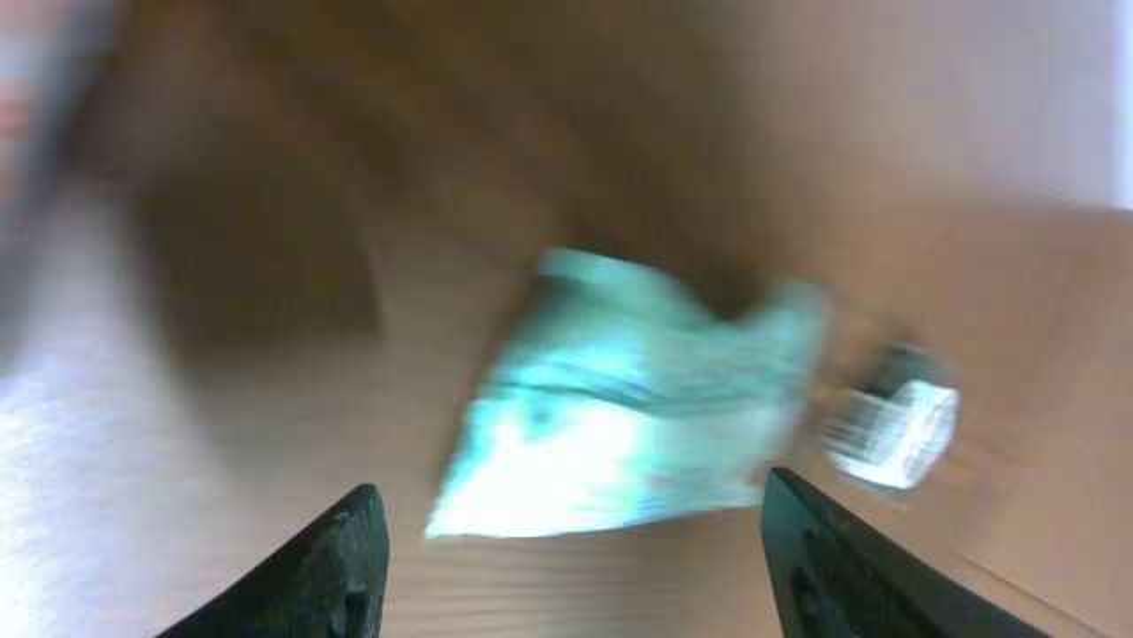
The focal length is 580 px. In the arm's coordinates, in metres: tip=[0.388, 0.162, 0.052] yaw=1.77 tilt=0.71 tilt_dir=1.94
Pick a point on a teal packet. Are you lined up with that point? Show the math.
Teal packet: pixel (634, 408)
Going straight down, the gripper lands at: (402, 402)
Error right in the image ≈ 0.081 m
Error up in the image ≈ -0.028 m
Image right, in the arm's axes = (cos(yaw), sin(yaw)) = (cos(1.77), sin(1.77)) = (-0.198, 0.980)
Image up, in the arm's axes = (-sin(yaw), cos(yaw)) = (-0.980, -0.198)
Move = error right · image right + error up · image up = 0.081 · (-0.198, 0.980) + (-0.028) · (-0.980, -0.198) = (0.011, 0.085) m
Target = tip + move = (0.388, 0.162) + (0.011, 0.085) = (0.399, 0.247) m
Length of the move = √(0.011² + 0.085²) = 0.086 m
Lined up (within 0.02 m)? 0.086 ≥ 0.02, so no
